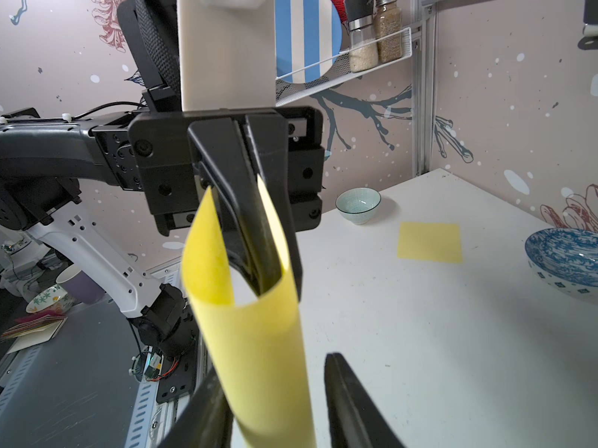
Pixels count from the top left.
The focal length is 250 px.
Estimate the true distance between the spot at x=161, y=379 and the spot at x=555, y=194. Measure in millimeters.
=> 836
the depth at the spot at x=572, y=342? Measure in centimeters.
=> 38.3
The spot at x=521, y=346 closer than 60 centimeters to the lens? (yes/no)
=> Yes
